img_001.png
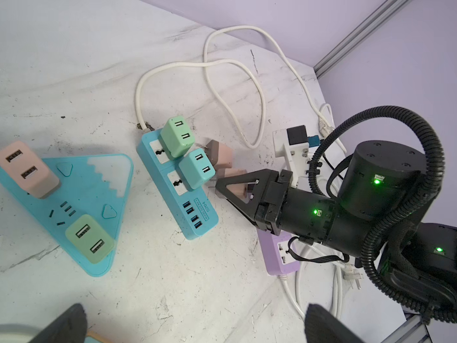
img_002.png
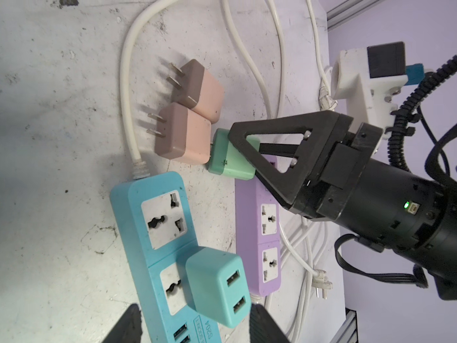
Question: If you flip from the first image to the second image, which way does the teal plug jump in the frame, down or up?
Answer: Down

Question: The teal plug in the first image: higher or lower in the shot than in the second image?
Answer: Higher

